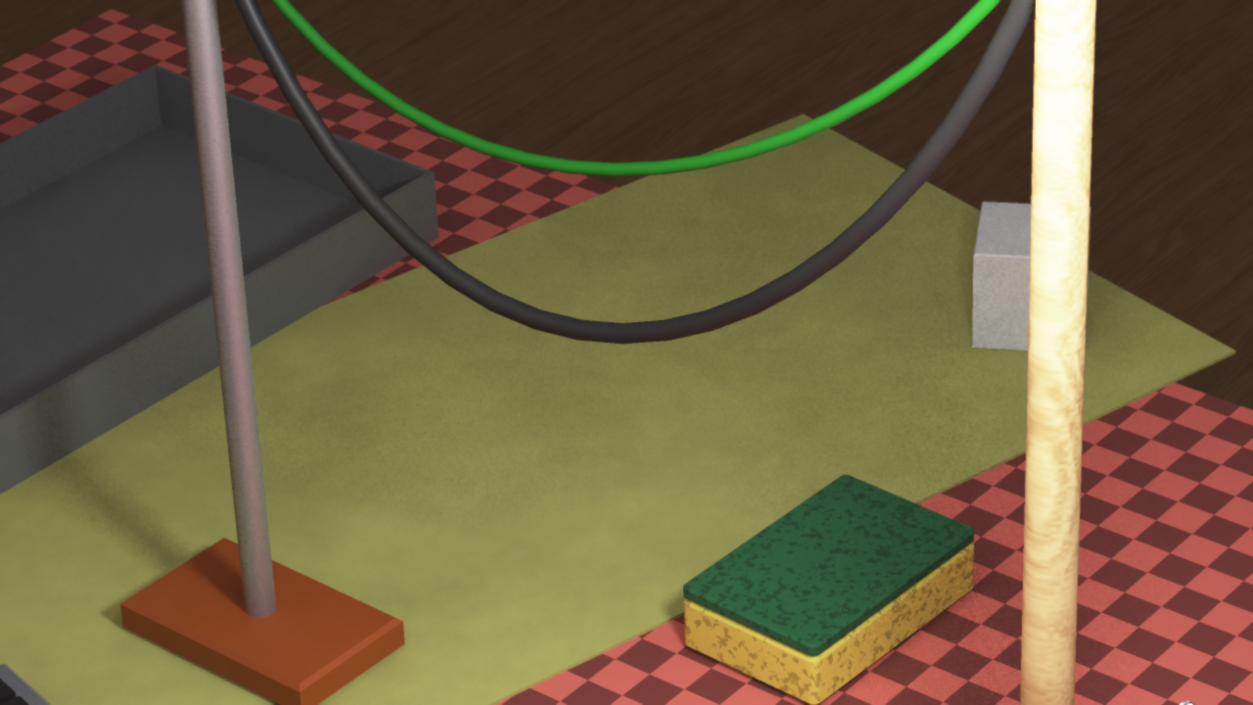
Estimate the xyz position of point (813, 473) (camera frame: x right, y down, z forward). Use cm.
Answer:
(7.9, 5.1, 163.1)

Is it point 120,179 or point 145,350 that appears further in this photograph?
point 120,179

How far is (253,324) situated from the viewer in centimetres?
173.2

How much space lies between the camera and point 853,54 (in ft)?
11.376

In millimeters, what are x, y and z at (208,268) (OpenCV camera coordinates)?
(-194, -39, 1792)

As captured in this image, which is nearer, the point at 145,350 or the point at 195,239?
the point at 145,350

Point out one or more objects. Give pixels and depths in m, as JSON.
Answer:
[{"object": "sponge", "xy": [828, 587], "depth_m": 1.506}]

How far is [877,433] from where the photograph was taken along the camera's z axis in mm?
1656

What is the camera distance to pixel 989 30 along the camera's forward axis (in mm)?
3498

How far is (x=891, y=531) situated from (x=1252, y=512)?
16.4 centimetres

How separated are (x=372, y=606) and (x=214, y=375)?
20.0 centimetres

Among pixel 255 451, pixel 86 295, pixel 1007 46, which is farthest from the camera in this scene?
pixel 86 295

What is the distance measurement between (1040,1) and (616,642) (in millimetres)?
473

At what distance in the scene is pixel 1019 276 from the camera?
1.690 metres

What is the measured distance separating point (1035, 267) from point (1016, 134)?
216.8cm

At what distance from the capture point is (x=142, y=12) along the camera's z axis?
11.784ft

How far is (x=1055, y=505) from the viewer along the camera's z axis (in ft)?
3.985

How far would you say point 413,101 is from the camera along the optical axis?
3419 mm
